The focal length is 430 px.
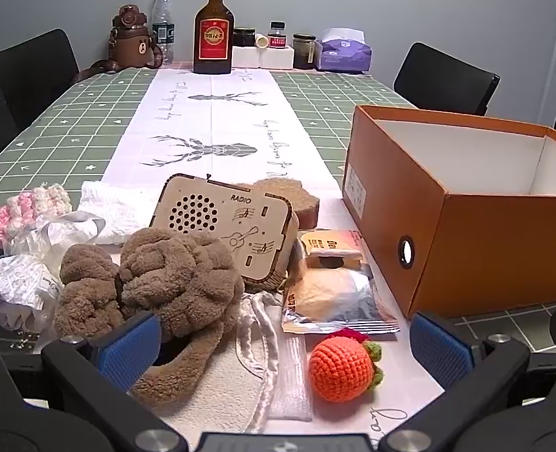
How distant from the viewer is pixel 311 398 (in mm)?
264

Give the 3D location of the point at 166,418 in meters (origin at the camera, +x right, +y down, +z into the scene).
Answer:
(-0.068, 0.117, 0.237)

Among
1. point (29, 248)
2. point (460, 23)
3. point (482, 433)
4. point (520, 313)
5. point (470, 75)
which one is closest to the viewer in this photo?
point (482, 433)

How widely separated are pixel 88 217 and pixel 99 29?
0.985m

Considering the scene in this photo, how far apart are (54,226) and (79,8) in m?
1.021

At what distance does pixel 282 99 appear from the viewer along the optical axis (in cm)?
86.6

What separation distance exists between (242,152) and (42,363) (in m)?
0.540

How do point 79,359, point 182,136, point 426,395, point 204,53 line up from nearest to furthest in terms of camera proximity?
point 79,359 → point 426,395 → point 182,136 → point 204,53

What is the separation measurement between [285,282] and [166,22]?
997 millimetres

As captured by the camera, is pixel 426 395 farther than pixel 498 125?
No

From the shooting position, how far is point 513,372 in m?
0.078

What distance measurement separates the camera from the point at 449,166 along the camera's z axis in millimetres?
507

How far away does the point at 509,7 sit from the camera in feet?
3.917

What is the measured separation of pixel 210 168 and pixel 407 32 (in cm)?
97.7

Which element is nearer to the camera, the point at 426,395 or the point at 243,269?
the point at 426,395

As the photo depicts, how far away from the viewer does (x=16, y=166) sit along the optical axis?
20.38 inches

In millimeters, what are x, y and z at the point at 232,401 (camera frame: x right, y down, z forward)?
(-28, 108, 249)

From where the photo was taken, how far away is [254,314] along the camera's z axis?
296 millimetres

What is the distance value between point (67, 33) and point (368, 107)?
3.324 feet

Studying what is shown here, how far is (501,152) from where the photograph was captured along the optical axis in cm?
50.7

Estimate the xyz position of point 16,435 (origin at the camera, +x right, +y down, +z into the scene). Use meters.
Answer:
(-0.043, 0.035, 0.055)

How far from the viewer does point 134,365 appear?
0.395 feet

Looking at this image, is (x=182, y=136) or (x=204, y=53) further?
(x=204, y=53)
